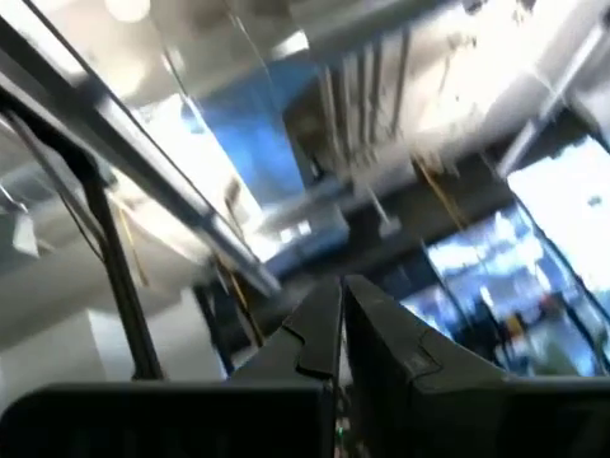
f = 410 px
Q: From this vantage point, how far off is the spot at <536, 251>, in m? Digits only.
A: 4.16
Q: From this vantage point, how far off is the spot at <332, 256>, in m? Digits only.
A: 4.32
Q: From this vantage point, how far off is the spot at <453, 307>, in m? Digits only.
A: 4.14
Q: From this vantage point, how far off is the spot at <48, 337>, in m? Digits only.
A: 3.16
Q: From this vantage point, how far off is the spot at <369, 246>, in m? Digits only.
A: 4.30
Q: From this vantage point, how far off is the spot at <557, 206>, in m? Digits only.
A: 4.17
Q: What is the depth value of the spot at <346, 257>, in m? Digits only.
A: 4.31
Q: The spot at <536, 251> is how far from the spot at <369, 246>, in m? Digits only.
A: 1.71
